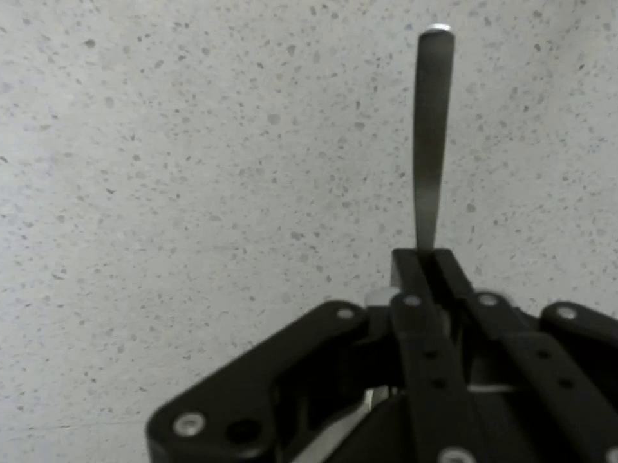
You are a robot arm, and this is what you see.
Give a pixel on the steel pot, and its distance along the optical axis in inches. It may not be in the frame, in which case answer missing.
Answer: missing
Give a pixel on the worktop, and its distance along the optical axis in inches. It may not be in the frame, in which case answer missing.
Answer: x=178, y=193, 8.9 inches
